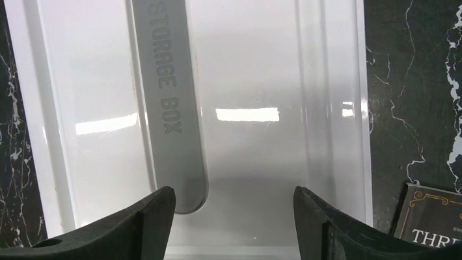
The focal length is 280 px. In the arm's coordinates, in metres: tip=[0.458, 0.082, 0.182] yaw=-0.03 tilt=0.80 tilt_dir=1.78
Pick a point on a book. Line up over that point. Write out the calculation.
Book: pixel (444, 216)
Going straight down, the gripper lands at: (237, 188)
Offset right in the image ≈ 0.171 m
Offset up in the image ≈ -0.052 m
Image right, in the arm's axes = (cos(yaw), sin(yaw)) = (cos(-0.03), sin(-0.03)) = (1.000, -0.030)
Image up, in the arm's axes = (-sin(yaw), cos(yaw)) = (0.030, 1.000)
Move = offset right * image right + offset up * image up = 0.171 * (1.000, -0.030) + (-0.052) * (0.030, 1.000) = (0.169, -0.057) m
New position = tip + move = (0.458, 0.082) + (0.169, -0.057) = (0.627, 0.025) m
Length of the move = sqrt(0.169^2 + (-0.057)^2) = 0.178 m
Already lined up (within 0.02 m)? 0.178 >= 0.02, so no
